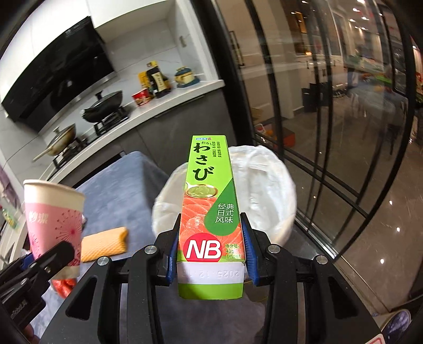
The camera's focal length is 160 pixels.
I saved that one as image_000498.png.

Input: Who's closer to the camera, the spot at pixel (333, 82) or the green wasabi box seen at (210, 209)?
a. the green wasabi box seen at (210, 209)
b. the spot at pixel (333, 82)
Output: a. the green wasabi box seen at (210, 209)
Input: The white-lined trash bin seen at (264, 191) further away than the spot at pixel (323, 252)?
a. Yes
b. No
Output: b. No
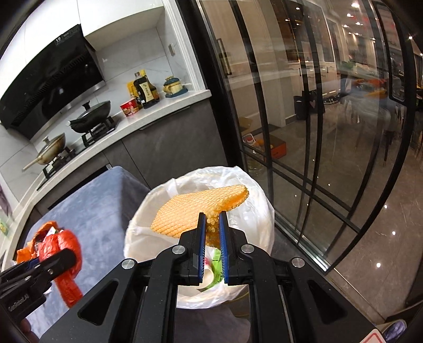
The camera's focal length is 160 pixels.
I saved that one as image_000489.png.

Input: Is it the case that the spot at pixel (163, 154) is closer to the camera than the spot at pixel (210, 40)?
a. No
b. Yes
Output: a. No
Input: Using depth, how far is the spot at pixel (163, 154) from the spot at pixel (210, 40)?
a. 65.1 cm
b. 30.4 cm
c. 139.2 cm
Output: a. 65.1 cm
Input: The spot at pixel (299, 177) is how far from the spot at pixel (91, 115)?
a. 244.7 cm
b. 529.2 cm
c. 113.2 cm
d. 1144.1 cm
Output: c. 113.2 cm
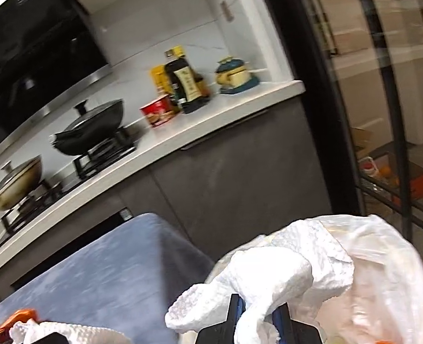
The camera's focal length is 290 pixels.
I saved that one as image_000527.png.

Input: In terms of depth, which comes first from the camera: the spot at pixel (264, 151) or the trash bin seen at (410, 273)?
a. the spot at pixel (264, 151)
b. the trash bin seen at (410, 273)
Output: b. the trash bin seen at (410, 273)
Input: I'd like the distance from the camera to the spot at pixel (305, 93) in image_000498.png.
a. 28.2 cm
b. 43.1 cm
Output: b. 43.1 cm
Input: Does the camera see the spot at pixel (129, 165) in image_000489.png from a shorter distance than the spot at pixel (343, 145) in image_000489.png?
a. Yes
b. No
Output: b. No
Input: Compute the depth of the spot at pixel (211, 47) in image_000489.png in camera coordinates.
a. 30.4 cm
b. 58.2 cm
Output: b. 58.2 cm
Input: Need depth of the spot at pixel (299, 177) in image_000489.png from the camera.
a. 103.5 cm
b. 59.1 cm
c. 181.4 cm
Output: b. 59.1 cm
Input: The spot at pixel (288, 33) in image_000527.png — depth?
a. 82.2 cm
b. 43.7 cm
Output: a. 82.2 cm
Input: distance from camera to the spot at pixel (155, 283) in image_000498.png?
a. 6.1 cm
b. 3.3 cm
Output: a. 6.1 cm
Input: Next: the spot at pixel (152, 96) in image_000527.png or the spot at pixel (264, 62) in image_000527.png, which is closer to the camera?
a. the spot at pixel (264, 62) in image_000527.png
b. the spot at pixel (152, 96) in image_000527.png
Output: a. the spot at pixel (264, 62) in image_000527.png
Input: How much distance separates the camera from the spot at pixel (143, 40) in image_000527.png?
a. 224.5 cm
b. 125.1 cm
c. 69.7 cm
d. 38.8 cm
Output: b. 125.1 cm
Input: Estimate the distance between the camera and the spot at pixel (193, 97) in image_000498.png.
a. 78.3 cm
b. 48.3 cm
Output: a. 78.3 cm
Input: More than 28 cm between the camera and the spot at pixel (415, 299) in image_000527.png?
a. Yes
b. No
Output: b. No
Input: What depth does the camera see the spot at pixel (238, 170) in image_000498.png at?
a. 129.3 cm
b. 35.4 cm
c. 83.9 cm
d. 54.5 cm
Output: b. 35.4 cm
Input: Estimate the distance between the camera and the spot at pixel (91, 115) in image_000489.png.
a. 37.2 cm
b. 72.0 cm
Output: b. 72.0 cm
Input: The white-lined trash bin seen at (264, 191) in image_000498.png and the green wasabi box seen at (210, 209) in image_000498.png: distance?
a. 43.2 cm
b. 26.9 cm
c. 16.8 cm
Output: b. 26.9 cm
